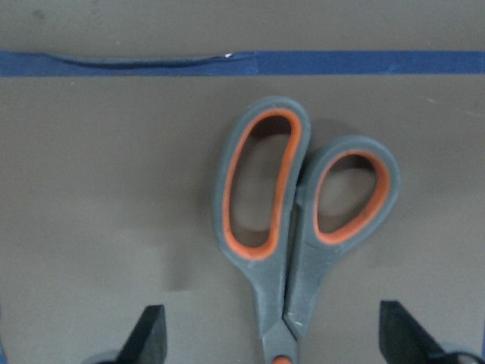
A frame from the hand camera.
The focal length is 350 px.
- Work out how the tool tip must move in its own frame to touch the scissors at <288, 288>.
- Right 0.8 centimeters, up 1.1 centimeters, back 0.1 centimeters.
